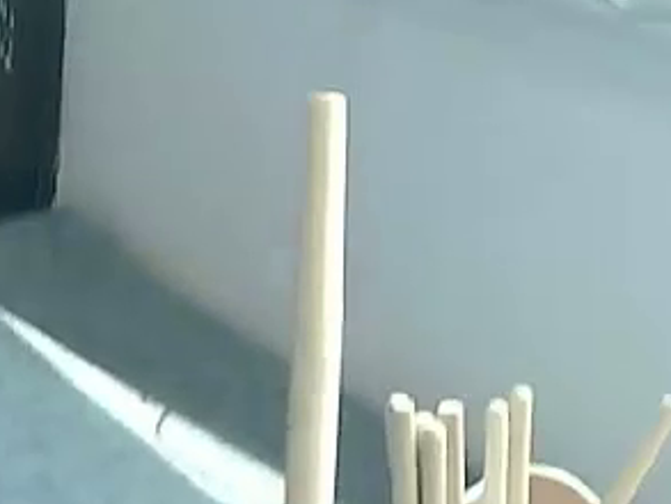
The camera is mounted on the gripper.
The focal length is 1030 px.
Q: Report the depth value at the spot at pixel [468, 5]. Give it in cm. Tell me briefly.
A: Roughly 53.9 cm from the viewpoint.
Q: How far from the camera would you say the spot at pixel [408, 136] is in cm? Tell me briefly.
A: Maybe 58.1 cm.
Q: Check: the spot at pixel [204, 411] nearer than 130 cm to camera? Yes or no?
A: yes
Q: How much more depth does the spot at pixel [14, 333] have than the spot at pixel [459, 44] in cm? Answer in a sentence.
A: The spot at pixel [14, 333] sits 8.5 cm further back.
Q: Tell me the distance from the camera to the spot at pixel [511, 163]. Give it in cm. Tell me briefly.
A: Roughly 53.7 cm.
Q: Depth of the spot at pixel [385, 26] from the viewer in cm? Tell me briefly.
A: Somewhere near 57.7 cm.
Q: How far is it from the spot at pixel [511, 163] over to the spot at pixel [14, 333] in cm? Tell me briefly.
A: Somewhere around 31.5 cm.
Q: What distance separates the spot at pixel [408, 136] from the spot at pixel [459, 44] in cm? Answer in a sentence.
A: It's about 6.0 cm.
